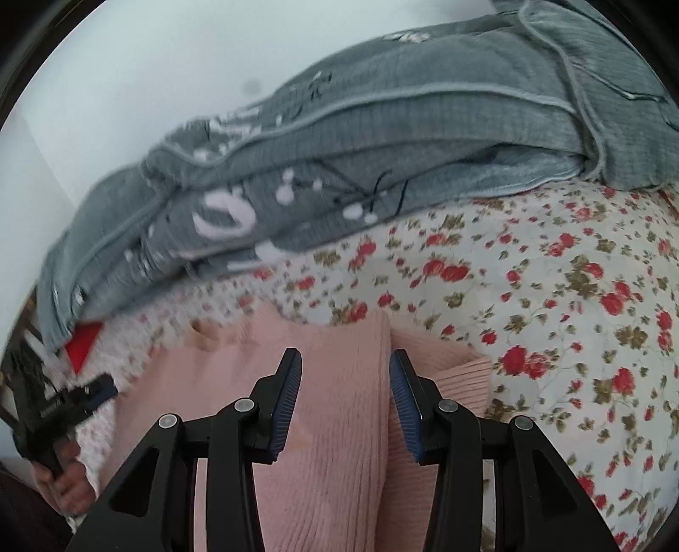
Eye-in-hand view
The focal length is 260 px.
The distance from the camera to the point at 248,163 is 0.271 meters.
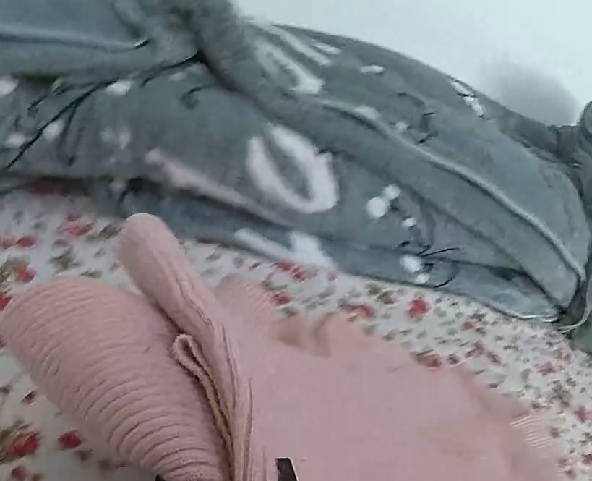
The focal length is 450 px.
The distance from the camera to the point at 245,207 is 0.402 meters.
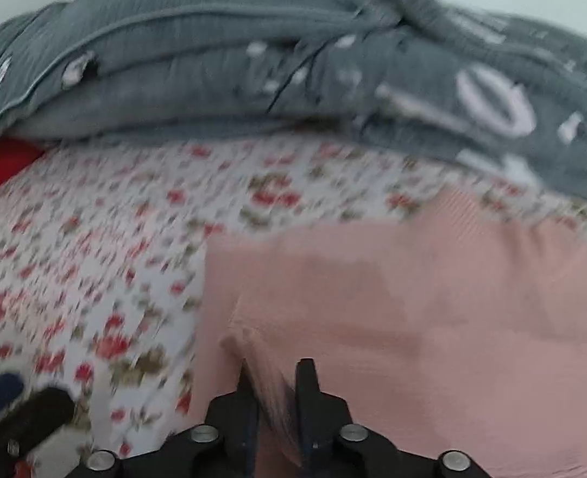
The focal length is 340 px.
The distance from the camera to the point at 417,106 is 0.309 meters.
